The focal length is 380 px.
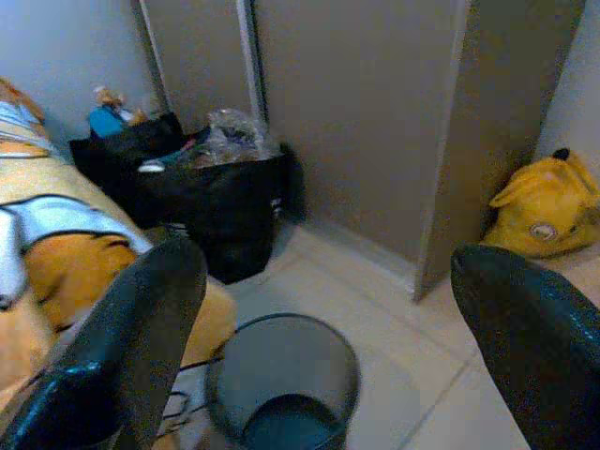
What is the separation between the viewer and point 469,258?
0.09 meters

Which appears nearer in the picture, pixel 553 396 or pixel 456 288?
pixel 553 396

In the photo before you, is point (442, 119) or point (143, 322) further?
point (442, 119)

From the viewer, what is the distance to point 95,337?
2.39 inches

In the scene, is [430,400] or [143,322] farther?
[430,400]

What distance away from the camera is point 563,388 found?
2.53 inches

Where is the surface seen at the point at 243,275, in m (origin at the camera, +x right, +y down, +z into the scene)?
(-0.139, 0.139, 0.981)

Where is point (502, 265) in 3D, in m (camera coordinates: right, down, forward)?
(0.045, 0.010, 0.082)

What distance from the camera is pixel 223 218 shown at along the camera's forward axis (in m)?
0.97

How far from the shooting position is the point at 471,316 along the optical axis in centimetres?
9.4

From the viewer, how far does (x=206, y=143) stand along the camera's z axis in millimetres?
1046

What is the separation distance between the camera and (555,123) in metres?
0.97

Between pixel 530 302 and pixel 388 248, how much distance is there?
2.904 ft

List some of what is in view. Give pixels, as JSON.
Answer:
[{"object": "black mesh wastebasket", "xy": [282, 379]}]

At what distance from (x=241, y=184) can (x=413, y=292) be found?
49.2 centimetres

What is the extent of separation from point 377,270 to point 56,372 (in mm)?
926

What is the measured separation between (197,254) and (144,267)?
2.2 centimetres

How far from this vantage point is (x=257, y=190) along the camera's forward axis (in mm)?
977
